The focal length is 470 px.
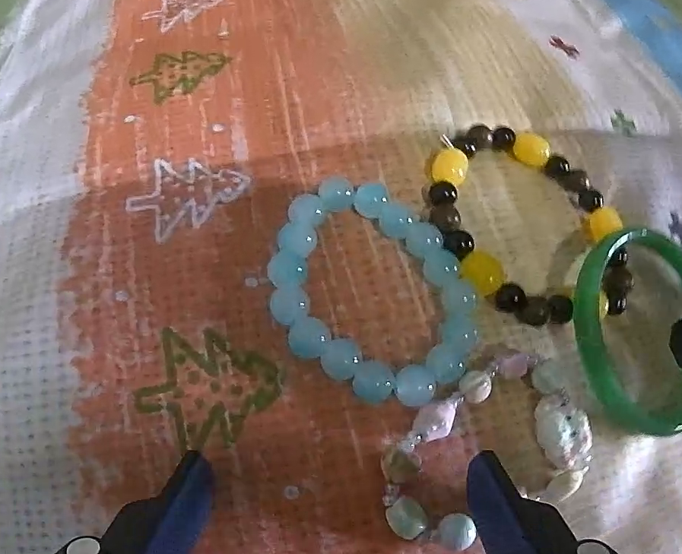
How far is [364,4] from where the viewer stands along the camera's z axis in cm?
20.7

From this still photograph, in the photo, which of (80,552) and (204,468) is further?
(204,468)

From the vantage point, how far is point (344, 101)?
0.172 meters

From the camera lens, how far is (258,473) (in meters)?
0.111

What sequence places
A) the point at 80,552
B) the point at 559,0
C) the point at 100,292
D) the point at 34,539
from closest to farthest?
the point at 80,552, the point at 34,539, the point at 100,292, the point at 559,0

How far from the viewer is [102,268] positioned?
13.3 cm

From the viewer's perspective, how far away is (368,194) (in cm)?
15.1

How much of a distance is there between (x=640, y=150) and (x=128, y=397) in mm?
225

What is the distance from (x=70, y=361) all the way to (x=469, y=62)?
194 mm

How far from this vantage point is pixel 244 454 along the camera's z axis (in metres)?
0.113

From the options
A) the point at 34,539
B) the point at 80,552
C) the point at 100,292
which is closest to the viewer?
the point at 80,552

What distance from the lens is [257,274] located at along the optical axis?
137 millimetres

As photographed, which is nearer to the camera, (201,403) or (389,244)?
(201,403)

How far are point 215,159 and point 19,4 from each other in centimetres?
22.2

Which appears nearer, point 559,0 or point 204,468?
point 204,468

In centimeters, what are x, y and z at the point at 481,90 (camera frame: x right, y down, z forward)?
(5.8, -8.1, 18.1)

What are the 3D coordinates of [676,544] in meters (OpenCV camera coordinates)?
(0.113, 0.083, 0.106)

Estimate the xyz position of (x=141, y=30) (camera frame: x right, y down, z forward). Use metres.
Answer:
(-0.096, -0.125, 0.192)

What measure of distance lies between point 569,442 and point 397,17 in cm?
19.8

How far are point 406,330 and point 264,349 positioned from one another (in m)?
0.041

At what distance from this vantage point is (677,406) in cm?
12.7

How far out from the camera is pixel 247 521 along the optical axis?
0.105m

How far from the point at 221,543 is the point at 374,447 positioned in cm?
4.8
